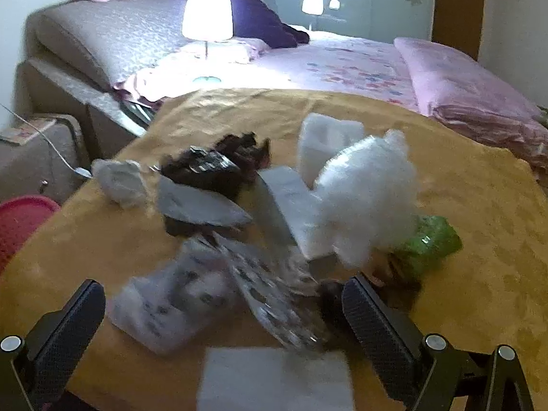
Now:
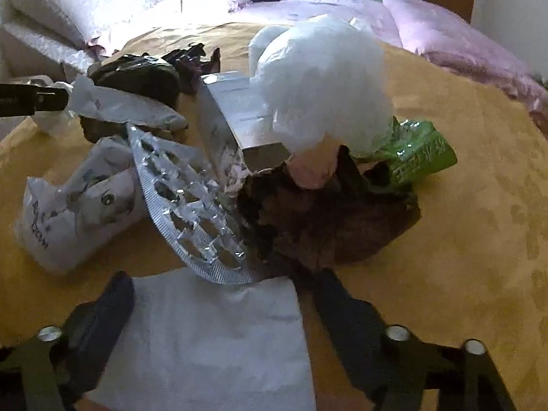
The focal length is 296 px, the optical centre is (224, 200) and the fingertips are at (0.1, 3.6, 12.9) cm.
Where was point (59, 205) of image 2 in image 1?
[165, 303]
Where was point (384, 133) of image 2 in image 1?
[412, 238]
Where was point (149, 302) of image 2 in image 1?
[242, 372]
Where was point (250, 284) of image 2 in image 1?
[317, 357]
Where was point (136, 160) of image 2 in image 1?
[230, 269]
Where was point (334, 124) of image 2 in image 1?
[380, 241]
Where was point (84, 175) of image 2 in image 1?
[175, 271]
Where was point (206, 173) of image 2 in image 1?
[270, 268]
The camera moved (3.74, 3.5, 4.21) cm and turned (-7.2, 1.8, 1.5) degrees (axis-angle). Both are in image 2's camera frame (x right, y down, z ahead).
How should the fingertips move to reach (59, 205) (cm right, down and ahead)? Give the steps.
Match in image 1: (165, 303)
Lens distortion: too large to triangulate
Depth by eye ≈ 11.6 cm
Right of the camera ≈ -7.3 cm
Down from the camera ≈ 0.2 cm
From the fingertips = (right, down, depth) − fingertips = (-7.3, 0.2, 11.6) − (0.1, 3.6, 12.9) = (-7.4, -3.4, -1.3) cm
Between the fingers? no
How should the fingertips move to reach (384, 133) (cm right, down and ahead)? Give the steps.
Match in image 1: (412, 238)
Lens distortion: too large to triangulate
Depth by eye ≈ 13.3 cm
Right of the camera ≈ 8.2 cm
Down from the camera ≈ -3.5 cm
From the fingertips = (right, down, depth) − fingertips = (8.2, -3.5, 13.3) − (0.1, 3.6, 12.9) = (8.1, -7.1, 0.4) cm
Between the fingers? no
